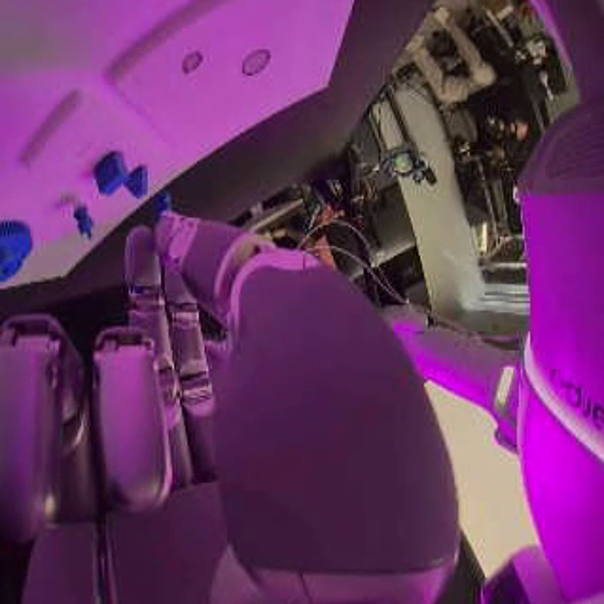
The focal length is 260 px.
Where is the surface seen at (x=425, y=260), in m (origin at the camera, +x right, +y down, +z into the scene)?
(1.481, -0.405, 2.938)

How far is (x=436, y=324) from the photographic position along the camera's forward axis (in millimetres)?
512

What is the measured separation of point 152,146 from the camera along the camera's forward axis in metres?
0.167

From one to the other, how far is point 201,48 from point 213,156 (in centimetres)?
15.9

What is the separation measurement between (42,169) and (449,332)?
60.5 cm

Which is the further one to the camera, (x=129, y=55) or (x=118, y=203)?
(x=118, y=203)

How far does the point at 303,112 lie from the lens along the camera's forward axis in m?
0.291

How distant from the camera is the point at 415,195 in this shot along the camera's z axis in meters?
2.712

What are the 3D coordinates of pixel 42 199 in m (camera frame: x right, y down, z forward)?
(-0.179, -0.066, 0.113)

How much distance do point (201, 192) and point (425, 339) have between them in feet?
1.508

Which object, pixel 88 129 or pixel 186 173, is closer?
pixel 88 129

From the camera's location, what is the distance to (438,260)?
2.909 m

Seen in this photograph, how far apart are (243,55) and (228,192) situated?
11.45 inches

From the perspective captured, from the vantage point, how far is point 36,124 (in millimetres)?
71

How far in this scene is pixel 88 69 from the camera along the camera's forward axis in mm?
74

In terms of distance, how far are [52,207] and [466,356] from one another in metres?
0.600

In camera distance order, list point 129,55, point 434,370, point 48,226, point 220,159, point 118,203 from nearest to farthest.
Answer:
point 129,55 < point 48,226 < point 118,203 < point 220,159 < point 434,370

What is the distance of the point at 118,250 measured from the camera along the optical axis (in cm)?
32.8

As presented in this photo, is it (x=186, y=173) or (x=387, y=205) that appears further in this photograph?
(x=387, y=205)

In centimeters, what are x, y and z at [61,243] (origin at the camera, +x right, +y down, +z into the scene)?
(-24.2, -5.6, 18.1)

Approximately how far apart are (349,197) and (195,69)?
559mm

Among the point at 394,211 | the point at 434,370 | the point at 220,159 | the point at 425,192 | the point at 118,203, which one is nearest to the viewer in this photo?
the point at 118,203

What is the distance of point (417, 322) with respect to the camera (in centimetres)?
50.7
